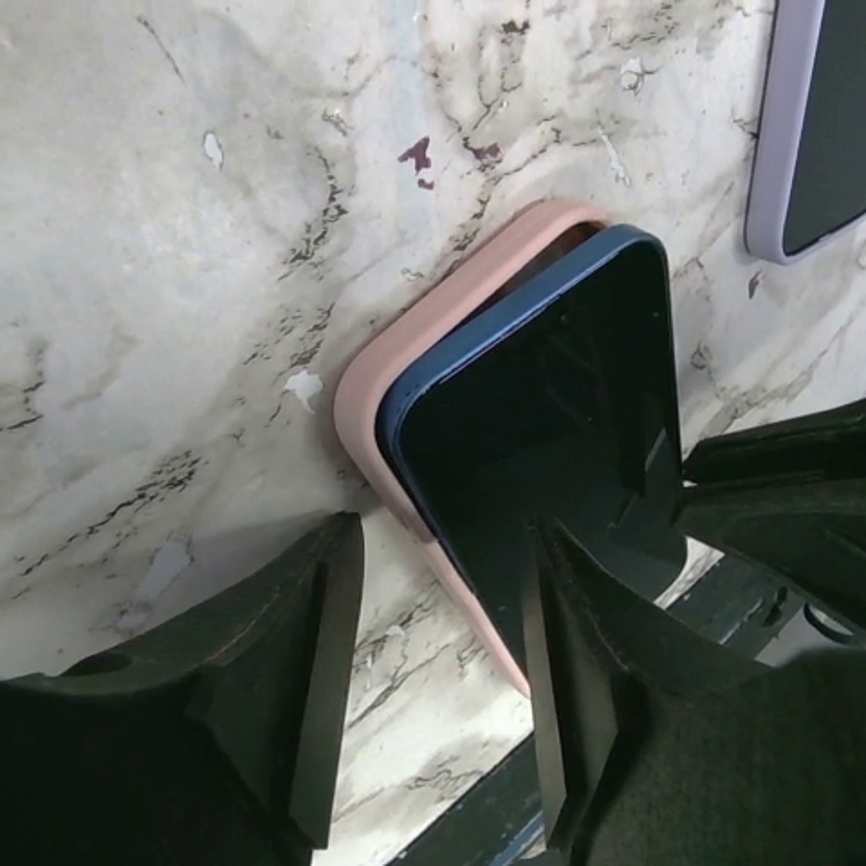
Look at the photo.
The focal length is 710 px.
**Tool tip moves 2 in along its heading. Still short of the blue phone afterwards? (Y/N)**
N

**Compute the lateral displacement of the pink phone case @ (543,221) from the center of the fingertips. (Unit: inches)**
Right: 0.9 in

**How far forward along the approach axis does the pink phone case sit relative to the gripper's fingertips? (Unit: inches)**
1.8 in

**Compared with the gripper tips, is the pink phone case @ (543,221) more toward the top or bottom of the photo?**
Top

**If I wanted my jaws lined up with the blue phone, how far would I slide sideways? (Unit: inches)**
Right: 0.8 in

